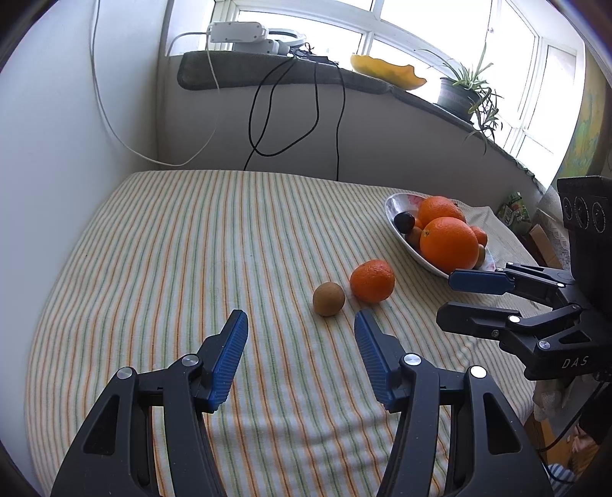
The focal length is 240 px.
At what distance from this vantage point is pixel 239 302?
0.172 m

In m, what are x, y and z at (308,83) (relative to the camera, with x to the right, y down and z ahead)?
(0.015, -0.320, 0.357)

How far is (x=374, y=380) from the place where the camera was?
0.079m

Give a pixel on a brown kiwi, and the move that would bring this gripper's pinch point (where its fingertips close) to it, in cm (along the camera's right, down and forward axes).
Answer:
[328,293], offset (2.1, -0.5, 4.3)

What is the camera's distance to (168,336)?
0.137 metres

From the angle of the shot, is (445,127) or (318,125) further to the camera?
(445,127)

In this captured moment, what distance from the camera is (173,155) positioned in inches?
15.88

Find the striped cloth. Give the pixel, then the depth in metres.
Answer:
(191, 249), 0.201 metres

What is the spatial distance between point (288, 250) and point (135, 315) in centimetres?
15.1

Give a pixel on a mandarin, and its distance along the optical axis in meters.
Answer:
(372, 281), 0.178 meters

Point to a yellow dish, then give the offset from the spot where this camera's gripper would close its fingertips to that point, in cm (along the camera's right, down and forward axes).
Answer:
[386, 70], offset (18.6, -43.2, 23.8)

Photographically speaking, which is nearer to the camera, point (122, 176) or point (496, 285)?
point (496, 285)

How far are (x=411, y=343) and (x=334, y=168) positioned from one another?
1.406ft

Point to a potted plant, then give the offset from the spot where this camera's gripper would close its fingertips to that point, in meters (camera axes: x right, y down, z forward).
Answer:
(463,91), offset (0.448, -0.483, 0.280)

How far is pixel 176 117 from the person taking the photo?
1.157 feet

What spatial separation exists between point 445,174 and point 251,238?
2.018ft

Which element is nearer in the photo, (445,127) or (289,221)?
(289,221)

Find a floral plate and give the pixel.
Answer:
(396, 202)

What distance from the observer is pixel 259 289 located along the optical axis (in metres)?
0.187

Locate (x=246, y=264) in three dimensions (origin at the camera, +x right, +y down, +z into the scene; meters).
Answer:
(-0.048, 0.009, 0.202)

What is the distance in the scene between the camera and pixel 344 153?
480 mm

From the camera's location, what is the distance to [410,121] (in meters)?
0.442

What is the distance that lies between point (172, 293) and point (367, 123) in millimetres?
480
